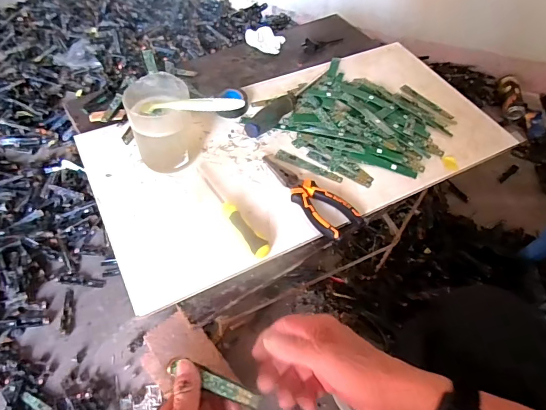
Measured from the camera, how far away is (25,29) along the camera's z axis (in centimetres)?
131.4

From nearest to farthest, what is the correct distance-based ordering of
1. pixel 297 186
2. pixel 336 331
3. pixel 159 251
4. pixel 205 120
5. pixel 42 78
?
pixel 336 331, pixel 159 251, pixel 297 186, pixel 205 120, pixel 42 78

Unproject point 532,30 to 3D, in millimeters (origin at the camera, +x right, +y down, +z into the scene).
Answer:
(785, -528, 1178)

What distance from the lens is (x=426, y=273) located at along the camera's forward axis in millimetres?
850

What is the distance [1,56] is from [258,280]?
4.290ft

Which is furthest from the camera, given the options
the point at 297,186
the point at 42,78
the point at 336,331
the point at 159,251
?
the point at 42,78

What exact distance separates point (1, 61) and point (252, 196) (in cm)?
120.9

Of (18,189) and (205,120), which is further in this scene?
(18,189)

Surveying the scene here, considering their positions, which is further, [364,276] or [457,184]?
[457,184]

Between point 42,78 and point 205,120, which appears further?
point 42,78

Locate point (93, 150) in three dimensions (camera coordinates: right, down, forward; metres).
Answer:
(-0.239, -0.072, 0.520)

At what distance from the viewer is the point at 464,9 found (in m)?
1.220

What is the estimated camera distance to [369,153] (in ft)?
1.783

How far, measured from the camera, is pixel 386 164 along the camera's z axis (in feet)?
1.776

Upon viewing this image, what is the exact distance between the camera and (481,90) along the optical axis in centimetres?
121.8

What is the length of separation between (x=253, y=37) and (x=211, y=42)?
681 mm

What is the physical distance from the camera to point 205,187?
0.506 meters

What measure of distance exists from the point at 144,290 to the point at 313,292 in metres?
0.528

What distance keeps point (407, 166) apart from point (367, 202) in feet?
0.284

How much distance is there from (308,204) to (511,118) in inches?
39.06

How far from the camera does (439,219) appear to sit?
0.953 m

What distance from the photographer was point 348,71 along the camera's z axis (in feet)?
2.167

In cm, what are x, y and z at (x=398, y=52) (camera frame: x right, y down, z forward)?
(22.3, -27.2, 69.4)
